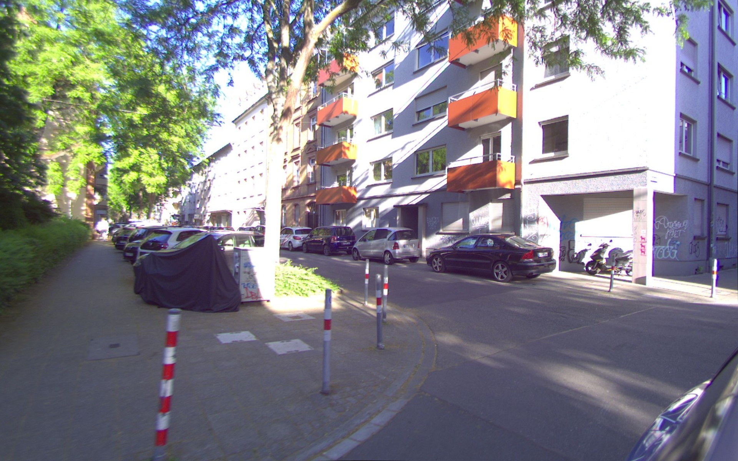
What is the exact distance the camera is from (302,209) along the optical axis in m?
31.9

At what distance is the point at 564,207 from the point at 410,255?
6.26 m

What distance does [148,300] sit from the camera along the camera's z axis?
7.14m

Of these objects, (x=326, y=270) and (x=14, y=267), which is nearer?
(x=14, y=267)

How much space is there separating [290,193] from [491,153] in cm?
2247

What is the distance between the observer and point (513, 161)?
49.4ft

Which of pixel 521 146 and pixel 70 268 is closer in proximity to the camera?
pixel 70 268

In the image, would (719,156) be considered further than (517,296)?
Yes

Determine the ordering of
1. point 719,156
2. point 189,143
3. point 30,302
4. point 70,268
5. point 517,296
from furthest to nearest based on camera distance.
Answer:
point 189,143 → point 719,156 → point 70,268 → point 517,296 → point 30,302

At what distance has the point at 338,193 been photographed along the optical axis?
24574 mm

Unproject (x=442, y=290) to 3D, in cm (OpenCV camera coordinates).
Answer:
(206, 164, 1007)

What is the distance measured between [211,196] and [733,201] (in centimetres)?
5873

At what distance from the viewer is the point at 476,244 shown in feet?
41.4

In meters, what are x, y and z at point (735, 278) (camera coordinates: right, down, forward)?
(12.02, 1.64, 12.35)

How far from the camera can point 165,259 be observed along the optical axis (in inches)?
280

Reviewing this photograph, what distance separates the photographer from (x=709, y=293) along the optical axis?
9.93m

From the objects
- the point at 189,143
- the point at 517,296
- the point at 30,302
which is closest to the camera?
the point at 30,302

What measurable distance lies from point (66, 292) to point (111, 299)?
1.53 meters

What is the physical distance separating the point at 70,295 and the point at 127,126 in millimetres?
4466

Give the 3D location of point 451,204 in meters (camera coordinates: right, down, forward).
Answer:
(4.17, -0.97, 18.31)

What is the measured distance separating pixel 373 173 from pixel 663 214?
15.5 metres

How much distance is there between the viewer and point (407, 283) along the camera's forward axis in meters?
11.5

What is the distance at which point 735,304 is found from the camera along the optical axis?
334 inches
